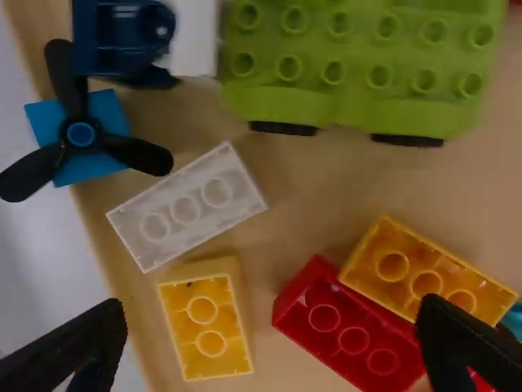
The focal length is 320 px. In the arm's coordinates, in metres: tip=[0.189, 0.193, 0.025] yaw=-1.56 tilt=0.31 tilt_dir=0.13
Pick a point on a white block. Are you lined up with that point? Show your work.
White block: pixel (188, 207)
Where the gripper would land: (274, 250)
Offset right in the picture: about -0.040 m
Offset up in the picture: about 0.023 m
Picture right, in the arm's axes = (cos(yaw), sin(yaw)) = (cos(-1.56), sin(-1.56)) = (0.011, -1.000)
Picture up, in the arm's axes = (-sin(yaw), cos(yaw)) = (1.000, 0.011)
Move = offset right * picture right + offset up * picture up = -0.040 * (0.011, -1.000) + 0.023 * (1.000, 0.011) = (0.023, 0.040) m
Goal = tip + move = (0.189, 0.193) + (0.023, 0.040) = (0.212, 0.233) m
Distance to move = sqrt(0.023^2 + 0.040^2) = 0.046 m
Lined up (within 0.02 m)? 0.046 >= 0.02, so no
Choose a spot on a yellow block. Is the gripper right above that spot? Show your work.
Yellow block: pixel (202, 318)
Where the gripper would land: (274, 250)
Offset right in the picture: about -0.032 m
Offset up in the picture: about -0.026 m
Picture right, in the arm's axes = (cos(yaw), sin(yaw)) = (cos(-1.56), sin(-1.56)) = (0.011, -1.000)
Picture up, in the arm's axes = (-sin(yaw), cos(yaw)) = (1.000, 0.011)
Move = offset right * picture right + offset up * picture up = -0.032 * (0.011, -1.000) + (-0.026) * (1.000, 0.011) = (-0.026, 0.032) m
Goal = tip + move = (0.189, 0.193) + (-0.026, 0.032) = (0.163, 0.225) m
Distance to move = sqrt((-0.026)^2 + 0.032^2) = 0.041 m
Lined up (within 0.02 m)? 0.041 >= 0.02, so no
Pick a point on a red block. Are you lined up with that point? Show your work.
Red block: pixel (351, 331)
Where the gripper would land: (274, 250)
Offset right in the picture: about 0.034 m
Offset up in the picture: about -0.029 m
Picture right, in the arm's axes = (cos(yaw), sin(yaw)) = (cos(-1.56), sin(-1.56)) = (0.011, -1.000)
Picture up, in the arm's axes = (-sin(yaw), cos(yaw)) = (1.000, 0.011)
Move = offset right * picture right + offset up * picture up = 0.034 * (0.011, -1.000) + (-0.029) * (1.000, 0.011) = (-0.029, -0.034) m
Goal = tip + move = (0.189, 0.193) + (-0.029, -0.034) = (0.160, 0.159) m
Distance to move = sqrt((-0.029)^2 + (-0.034)^2) = 0.045 m
Lined up (within 0.02 m)? 0.045 >= 0.02, so no
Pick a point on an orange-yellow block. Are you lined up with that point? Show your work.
Orange-yellow block: pixel (429, 273)
Where the gripper would land: (274, 250)
Offset right in the picture: about 0.066 m
Offset up in the picture: about -0.003 m
Picture right, in the arm's axes = (cos(yaw), sin(yaw)) = (cos(-1.56), sin(-1.56)) = (0.011, -1.000)
Picture up, in the arm's axes = (-sin(yaw), cos(yaw)) = (1.000, 0.011)
Move = offset right * picture right + offset up * picture up = 0.066 * (0.011, -1.000) + (-0.003) * (1.000, 0.011) = (-0.002, -0.066) m
Goal = tip + move = (0.189, 0.193) + (-0.002, -0.066) = (0.187, 0.127) m
Distance to move = sqrt((-0.002)^2 + (-0.066)^2) = 0.066 m
Lined up (within 0.02 m)? 0.066 >= 0.02, so no
